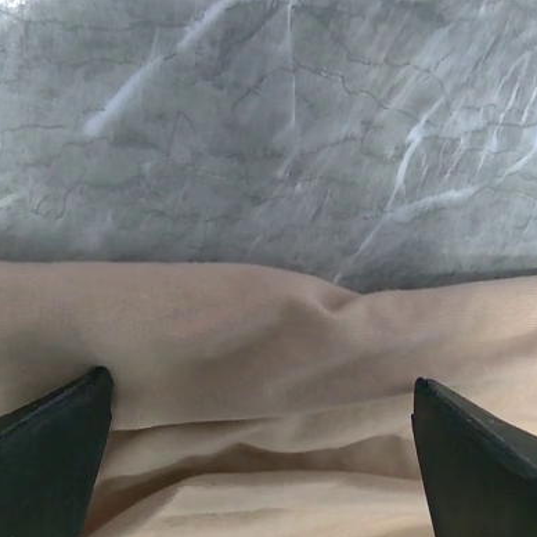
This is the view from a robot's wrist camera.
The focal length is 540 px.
Straight-line range from the fingertips to the tan cloth at (260, 521): 6.4 centimetres.
